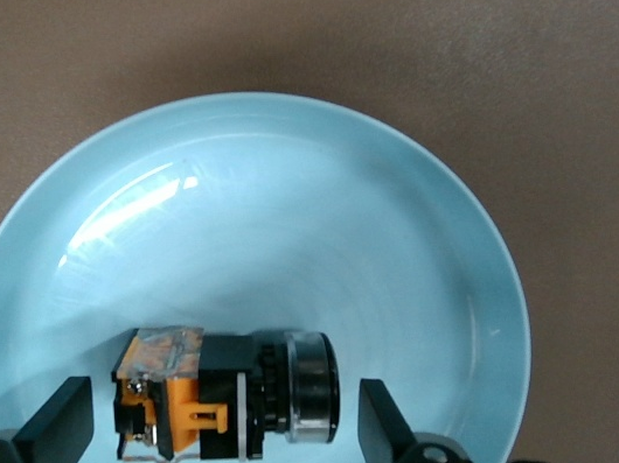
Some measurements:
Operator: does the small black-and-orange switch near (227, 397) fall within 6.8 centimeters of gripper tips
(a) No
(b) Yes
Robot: (b)
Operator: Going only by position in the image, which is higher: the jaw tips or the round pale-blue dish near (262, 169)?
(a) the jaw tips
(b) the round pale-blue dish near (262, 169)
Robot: (b)
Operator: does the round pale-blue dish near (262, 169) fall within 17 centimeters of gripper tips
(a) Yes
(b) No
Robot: (a)
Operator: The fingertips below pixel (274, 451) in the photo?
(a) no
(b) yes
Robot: (a)
